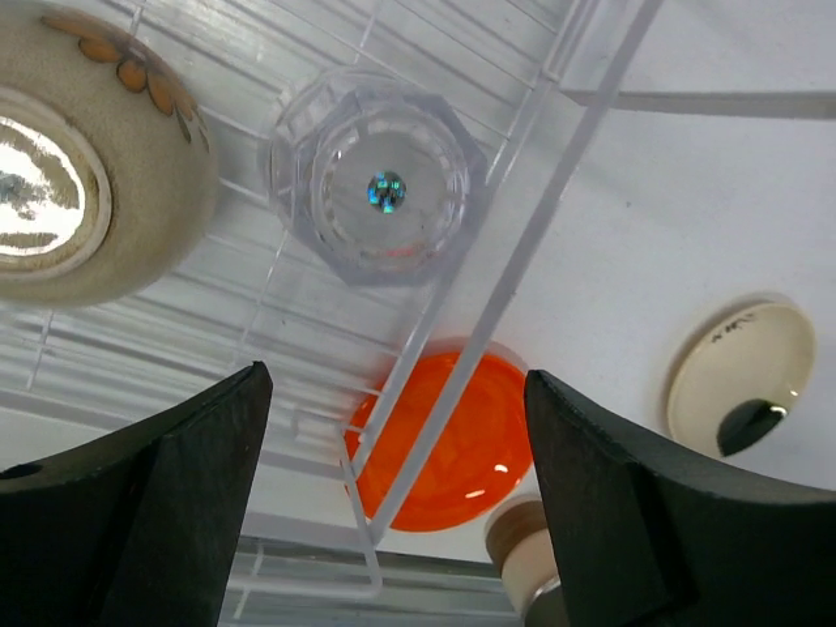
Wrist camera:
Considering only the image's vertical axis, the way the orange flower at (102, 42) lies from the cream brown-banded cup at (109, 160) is up.
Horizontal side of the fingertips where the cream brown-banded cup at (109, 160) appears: left
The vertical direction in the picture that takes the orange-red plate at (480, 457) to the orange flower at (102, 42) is up.
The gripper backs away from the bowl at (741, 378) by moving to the left.
